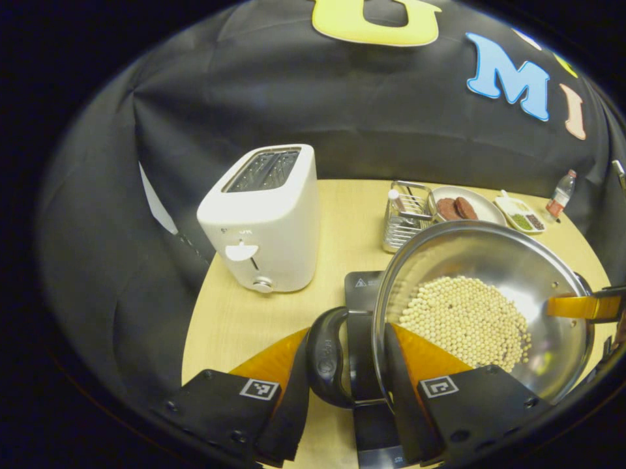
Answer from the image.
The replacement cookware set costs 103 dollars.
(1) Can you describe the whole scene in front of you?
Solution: A light wooden table holds a white toaster on the left and a metal pan containing many small, pale round pieces on the right. Behind the pan are a metal grater, a plate with reddish-brown food, a small tray and a bottle. Black fabric hangs in the background with colourful letters on it, and gripper fingers reach in from the bottom.
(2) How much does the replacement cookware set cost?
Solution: 103 dollars
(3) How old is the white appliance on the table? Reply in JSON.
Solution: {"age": null, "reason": "The photo can't show how old the appliance is, so I can't tell."}
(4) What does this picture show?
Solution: It shows a gripper at a metal pan of small, pale round pieces on a table, with a white toaster nearby and black fabric behind.
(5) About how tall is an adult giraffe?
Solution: An adult giraffe is usually about 4.5 to 5.5 metres tall.
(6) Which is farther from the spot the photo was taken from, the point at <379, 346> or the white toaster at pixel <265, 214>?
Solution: white toaster at pixel <265, 214>
